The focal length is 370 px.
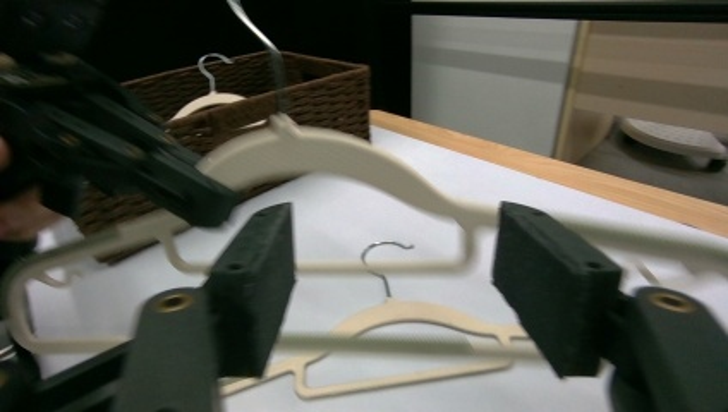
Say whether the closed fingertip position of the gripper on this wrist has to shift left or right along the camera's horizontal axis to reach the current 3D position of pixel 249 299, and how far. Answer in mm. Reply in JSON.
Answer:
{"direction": "left", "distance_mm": 33}

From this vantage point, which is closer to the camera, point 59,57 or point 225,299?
point 225,299

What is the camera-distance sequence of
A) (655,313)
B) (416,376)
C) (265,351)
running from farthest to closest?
(416,376) > (265,351) > (655,313)

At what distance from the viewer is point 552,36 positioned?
4.227ft

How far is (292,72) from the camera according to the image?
639 millimetres

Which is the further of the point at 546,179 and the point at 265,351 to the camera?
the point at 546,179

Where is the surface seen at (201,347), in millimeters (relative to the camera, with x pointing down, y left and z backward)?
(24, 27, -63)

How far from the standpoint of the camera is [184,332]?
0.218 feet

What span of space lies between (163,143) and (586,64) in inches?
57.78

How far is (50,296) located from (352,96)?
0.398 meters

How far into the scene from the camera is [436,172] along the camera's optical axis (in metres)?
0.483

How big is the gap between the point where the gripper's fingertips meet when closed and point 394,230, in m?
0.278

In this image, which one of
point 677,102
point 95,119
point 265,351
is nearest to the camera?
point 265,351

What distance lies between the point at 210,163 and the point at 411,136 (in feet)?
1.579

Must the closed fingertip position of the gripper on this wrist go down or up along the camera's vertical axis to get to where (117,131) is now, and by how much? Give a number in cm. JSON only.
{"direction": "up", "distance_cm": 4.4}

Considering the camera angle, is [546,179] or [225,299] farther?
[546,179]

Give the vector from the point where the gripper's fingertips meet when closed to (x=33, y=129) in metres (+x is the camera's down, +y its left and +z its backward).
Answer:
(-0.037, 0.140, -0.035)

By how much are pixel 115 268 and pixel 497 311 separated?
0.367 metres

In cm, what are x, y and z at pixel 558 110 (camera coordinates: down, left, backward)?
(-35.5, -73.1, -138.8)

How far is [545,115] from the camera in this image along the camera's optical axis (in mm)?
1429

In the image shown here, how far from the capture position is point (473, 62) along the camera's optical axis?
152.1 centimetres

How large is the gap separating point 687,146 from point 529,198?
5.125 feet

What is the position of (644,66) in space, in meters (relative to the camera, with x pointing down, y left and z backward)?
(-0.439, -0.885, -1.164)

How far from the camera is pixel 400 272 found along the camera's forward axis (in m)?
0.336

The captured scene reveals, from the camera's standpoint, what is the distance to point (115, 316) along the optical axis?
0.322 metres

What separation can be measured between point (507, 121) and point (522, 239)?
1590mm

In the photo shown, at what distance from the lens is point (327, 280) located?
0.337m
